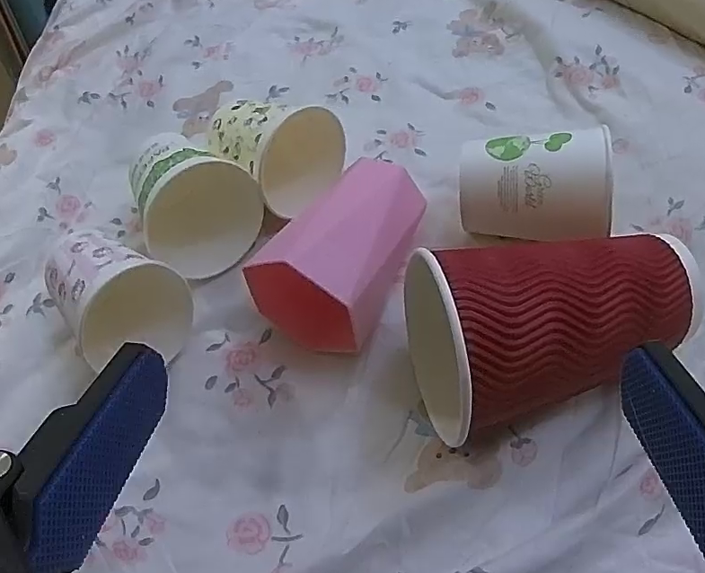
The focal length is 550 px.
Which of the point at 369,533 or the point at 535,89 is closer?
the point at 369,533

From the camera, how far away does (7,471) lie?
0.073m

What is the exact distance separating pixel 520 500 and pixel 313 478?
3.75 inches

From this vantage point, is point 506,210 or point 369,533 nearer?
point 369,533

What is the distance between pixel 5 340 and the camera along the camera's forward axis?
31.0 centimetres

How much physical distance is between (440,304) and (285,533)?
0.421ft

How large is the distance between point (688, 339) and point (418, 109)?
24.9cm

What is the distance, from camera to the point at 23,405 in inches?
11.19

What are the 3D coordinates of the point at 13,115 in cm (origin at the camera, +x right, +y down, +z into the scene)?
(-33.1, -14.8, 44.2)

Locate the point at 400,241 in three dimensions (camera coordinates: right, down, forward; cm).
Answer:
(2.5, -2.4, 28.7)

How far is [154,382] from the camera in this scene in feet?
0.374

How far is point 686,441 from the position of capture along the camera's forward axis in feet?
0.265

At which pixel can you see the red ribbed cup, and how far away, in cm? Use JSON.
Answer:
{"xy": [558, 325], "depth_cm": 20.6}

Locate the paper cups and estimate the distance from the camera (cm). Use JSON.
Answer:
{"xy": [200, 208], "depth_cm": 29.5}

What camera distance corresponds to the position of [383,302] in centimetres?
28.4

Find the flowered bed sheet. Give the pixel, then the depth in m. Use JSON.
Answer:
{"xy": [415, 561], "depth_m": 0.217}

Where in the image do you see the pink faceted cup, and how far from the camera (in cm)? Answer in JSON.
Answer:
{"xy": [339, 262], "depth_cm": 25.6}

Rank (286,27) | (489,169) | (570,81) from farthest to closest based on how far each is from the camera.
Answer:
(286,27), (570,81), (489,169)

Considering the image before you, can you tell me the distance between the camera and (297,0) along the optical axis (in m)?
0.499

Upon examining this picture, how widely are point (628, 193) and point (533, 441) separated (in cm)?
17.3

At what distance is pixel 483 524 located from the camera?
8.71 inches
